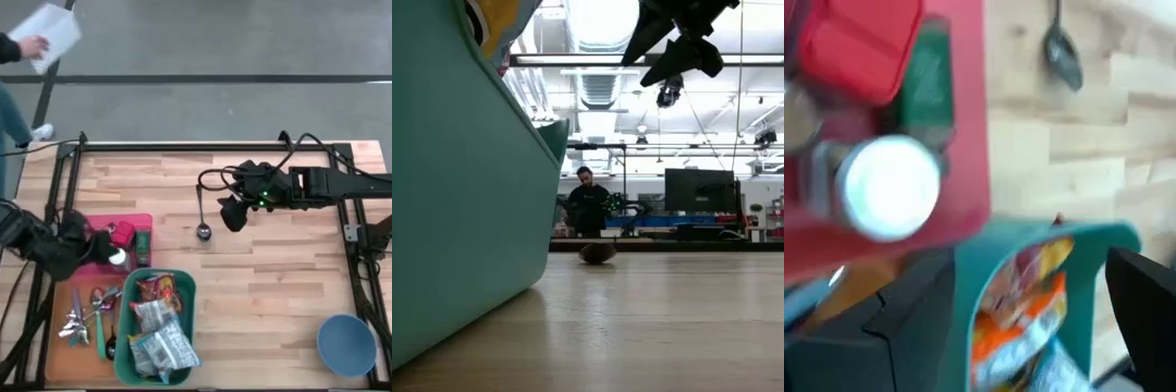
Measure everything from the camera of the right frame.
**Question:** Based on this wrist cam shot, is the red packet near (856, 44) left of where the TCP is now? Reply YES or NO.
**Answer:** YES

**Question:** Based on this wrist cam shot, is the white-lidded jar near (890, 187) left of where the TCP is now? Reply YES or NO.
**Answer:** YES

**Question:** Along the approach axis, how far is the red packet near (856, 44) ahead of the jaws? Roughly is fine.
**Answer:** About 8 centimeters

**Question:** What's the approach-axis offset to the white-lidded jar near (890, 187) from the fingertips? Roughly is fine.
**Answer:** About 5 centimeters

